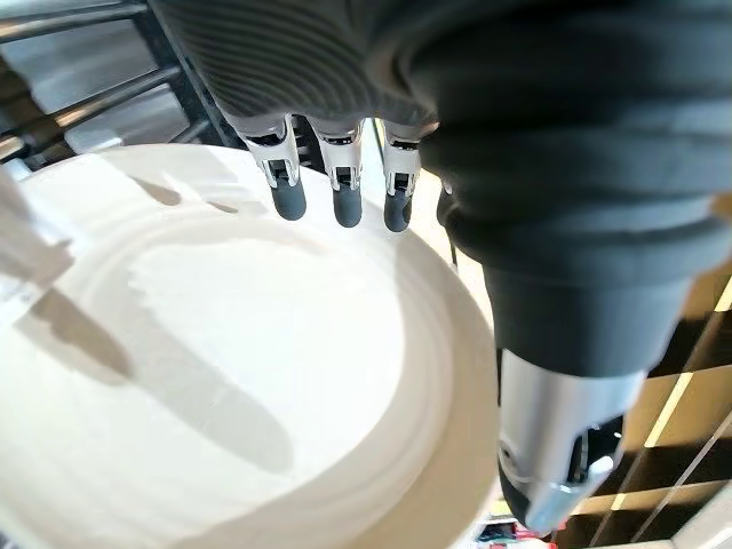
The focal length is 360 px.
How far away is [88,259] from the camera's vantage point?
152 millimetres

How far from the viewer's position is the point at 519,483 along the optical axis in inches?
3.20

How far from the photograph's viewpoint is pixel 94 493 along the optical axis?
0.393ft

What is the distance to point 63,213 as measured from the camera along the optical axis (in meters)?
0.138

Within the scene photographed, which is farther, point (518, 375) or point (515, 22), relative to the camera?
point (518, 375)

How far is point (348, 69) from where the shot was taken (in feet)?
0.211

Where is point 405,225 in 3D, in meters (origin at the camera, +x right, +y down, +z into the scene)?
(0.017, -0.037, 0.191)

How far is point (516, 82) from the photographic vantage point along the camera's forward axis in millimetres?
45

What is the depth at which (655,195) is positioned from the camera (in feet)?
0.153

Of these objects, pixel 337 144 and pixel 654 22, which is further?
pixel 337 144

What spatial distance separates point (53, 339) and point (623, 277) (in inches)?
7.22

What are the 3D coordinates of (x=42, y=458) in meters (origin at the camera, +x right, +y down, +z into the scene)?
(-0.110, 0.054, 0.118)

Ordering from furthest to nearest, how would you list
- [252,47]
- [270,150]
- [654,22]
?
[270,150], [252,47], [654,22]

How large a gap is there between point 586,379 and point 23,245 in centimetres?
17.9

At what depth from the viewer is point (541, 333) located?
0.061m

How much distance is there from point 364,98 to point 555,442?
0.079 metres

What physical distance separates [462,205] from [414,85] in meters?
0.020

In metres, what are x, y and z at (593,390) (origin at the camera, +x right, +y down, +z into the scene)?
(0.038, 0.017, 0.063)

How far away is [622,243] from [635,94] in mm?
19

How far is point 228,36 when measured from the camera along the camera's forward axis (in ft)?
0.212

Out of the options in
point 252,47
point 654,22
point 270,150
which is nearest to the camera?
point 654,22

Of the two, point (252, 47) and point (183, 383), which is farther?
point (183, 383)
